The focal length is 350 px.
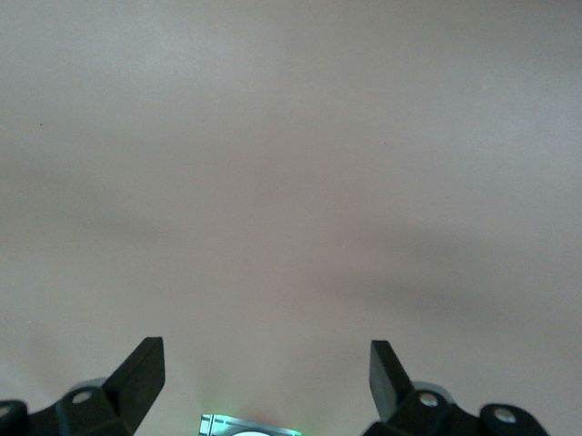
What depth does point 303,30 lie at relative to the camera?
48.8 centimetres

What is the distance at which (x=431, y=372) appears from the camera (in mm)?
616

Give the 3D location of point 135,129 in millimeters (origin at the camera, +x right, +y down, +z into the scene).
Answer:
(-241, -137, 532)

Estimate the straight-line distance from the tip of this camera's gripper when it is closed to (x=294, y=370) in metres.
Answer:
0.511

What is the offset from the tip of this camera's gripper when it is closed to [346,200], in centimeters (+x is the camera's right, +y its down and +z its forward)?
(9.3, -8.9, 38.2)

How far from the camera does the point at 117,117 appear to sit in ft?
1.735

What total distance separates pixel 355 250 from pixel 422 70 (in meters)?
0.283

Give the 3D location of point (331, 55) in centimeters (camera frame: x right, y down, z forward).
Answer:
(5.4, -23.1, 49.5)

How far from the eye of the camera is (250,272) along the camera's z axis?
1.916 ft

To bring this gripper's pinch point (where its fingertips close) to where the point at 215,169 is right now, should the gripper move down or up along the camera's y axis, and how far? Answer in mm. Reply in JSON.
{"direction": "up", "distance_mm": 137}

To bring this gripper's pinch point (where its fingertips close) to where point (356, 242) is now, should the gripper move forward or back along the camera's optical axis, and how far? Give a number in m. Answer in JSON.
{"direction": "forward", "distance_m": 0.399}

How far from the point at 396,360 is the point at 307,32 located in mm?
477

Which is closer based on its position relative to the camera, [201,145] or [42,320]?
[201,145]

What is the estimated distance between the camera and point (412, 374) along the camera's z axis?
0.618 meters

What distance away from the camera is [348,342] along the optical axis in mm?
610

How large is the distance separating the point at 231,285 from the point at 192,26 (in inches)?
15.68

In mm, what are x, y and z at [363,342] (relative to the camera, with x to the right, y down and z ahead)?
(121, 214, 608)

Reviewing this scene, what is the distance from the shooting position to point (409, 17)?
47.7 centimetres

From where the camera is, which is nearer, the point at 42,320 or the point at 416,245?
the point at 416,245

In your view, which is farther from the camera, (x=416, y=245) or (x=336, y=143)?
(x=416, y=245)

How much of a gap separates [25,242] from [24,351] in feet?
0.713

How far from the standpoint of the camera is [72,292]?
608 millimetres

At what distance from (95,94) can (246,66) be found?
0.763 feet

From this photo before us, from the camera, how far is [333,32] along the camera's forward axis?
487mm

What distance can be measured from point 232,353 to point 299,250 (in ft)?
0.757

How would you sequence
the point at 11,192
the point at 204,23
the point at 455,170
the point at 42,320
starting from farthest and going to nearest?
the point at 42,320 > the point at 11,192 > the point at 455,170 > the point at 204,23

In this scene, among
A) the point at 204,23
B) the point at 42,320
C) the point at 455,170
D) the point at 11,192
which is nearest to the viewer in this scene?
the point at 204,23
